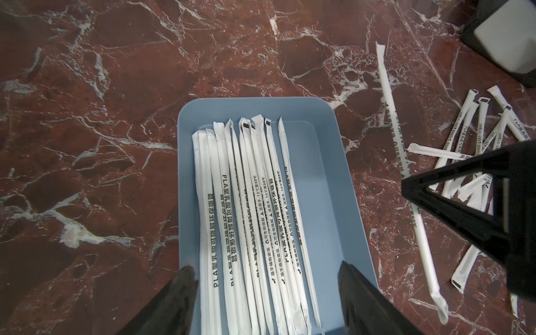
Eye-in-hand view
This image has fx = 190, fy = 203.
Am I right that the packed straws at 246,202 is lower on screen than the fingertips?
no
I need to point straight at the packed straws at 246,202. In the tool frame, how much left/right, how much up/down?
left by 0.024 m, then down by 0.045 m
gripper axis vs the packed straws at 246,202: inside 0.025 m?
no
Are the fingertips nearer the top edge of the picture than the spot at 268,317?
yes
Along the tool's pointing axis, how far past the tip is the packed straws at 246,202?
0.114 m
